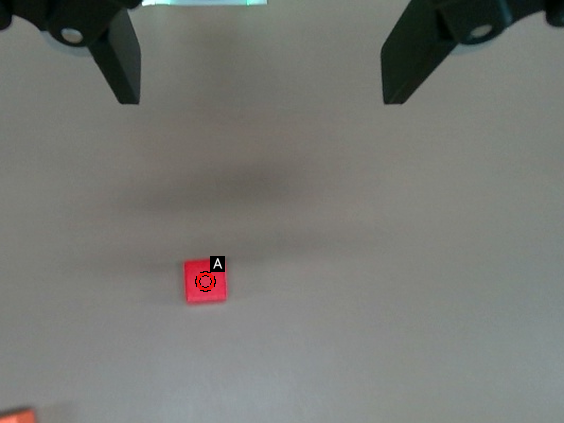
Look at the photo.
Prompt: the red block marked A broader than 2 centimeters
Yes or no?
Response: yes

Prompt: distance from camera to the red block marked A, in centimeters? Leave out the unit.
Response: 48.8

